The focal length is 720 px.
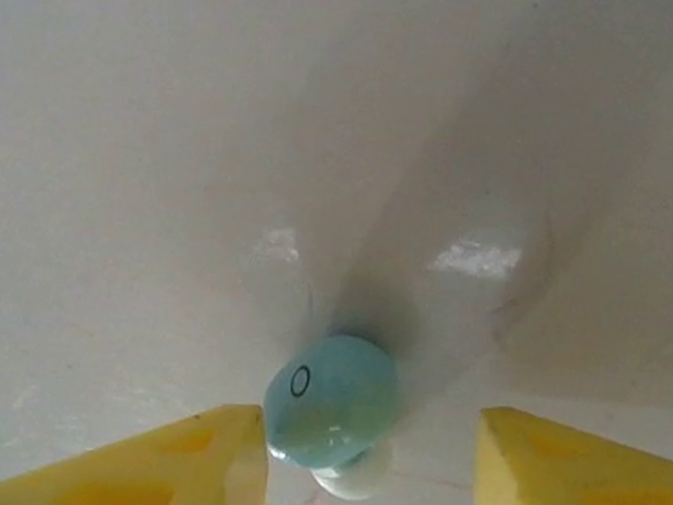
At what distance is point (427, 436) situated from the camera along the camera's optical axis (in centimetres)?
11.0

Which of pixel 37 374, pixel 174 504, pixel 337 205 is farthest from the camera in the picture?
pixel 37 374

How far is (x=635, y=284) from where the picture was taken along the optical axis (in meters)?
0.085

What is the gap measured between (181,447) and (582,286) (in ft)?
0.165

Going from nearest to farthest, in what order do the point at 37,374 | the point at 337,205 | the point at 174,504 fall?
the point at 174,504 → the point at 337,205 → the point at 37,374

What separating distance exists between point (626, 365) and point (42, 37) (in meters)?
0.086

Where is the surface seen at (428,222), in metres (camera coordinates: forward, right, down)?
(0.089, 0.012, -0.004)

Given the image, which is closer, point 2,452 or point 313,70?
point 313,70

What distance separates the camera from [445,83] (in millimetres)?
78

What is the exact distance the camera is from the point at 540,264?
0.088 meters

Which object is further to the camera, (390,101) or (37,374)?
(37,374)

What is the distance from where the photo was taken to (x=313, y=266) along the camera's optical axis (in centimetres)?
9.8

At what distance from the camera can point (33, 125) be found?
9.9cm

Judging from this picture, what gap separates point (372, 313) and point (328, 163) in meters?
0.023

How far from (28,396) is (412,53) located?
9.9 cm

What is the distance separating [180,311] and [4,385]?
4.7 centimetres

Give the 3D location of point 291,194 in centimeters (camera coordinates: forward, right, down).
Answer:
(9.3, -0.6, -0.8)

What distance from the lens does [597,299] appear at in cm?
8.8

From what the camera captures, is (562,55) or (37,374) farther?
(37,374)

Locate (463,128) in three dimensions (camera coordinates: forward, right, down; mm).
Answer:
(81, 15, -14)

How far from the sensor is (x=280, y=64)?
3.27 inches

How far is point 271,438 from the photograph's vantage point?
0.098 meters
